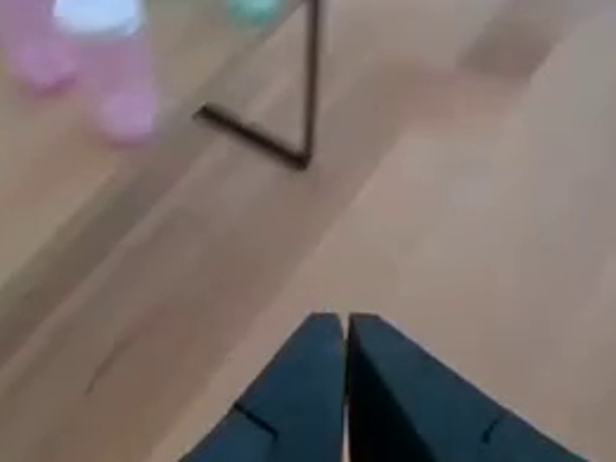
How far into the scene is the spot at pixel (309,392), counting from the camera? That's 3.1 inches.
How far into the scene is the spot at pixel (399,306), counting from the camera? That's 16.6 inches.
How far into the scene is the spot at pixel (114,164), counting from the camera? That's 11.3 inches.
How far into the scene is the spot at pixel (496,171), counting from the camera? That's 18.7 inches.
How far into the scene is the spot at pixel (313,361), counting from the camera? That's 3.4 inches.
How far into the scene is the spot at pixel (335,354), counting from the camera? That's 3.6 inches.
